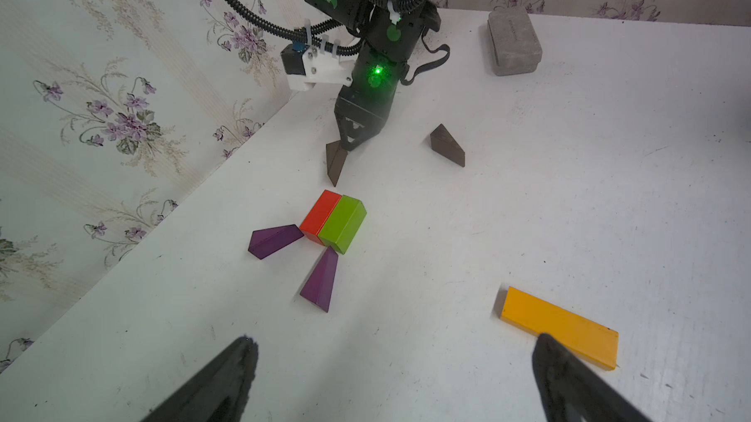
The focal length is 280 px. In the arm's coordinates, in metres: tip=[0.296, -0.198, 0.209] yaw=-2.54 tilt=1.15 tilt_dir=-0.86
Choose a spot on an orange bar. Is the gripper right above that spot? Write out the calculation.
Orange bar: at (557, 325)
Spot straight below the gripper: (446, 396)
Offset right in the picture ≈ 0.105 m
Offset up in the picture ≈ 0.047 m
Picture right, in the arm's axes = (cos(yaw), sin(yaw)) = (cos(-2.54), sin(-2.54)) = (-0.824, -0.566)
Picture up, in the arm's axes = (-sin(yaw), cos(yaw)) = (0.566, -0.824)
Move = offset right × picture right + offset up × picture up = 0.105 × (-0.824, -0.566) + 0.047 × (0.566, -0.824) = (-0.060, -0.098) m
New position = tip + move = (0.296, -0.198) + (-0.060, -0.098) = (0.236, -0.296) m
Length of the move = √((-0.060)² + (-0.098)²) = 0.115 m
Lined up (within 0.02 m)? 0.115 ≥ 0.02, so no
